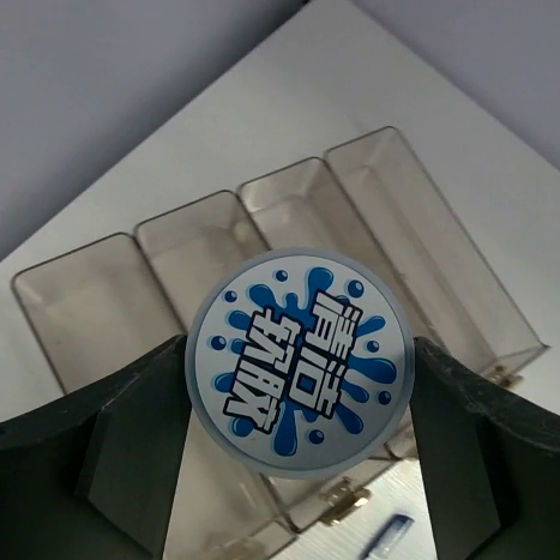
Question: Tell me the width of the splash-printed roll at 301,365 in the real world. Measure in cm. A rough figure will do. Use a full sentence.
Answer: The width across the splash-printed roll at 301,365 works out to 6 cm.

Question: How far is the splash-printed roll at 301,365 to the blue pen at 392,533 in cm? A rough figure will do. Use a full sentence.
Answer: The distance separating the splash-printed roll at 301,365 and the blue pen at 392,533 is roughly 29 cm.

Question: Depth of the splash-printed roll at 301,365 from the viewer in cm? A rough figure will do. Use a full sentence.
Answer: The distance from the camera to the splash-printed roll at 301,365 is 12 cm.

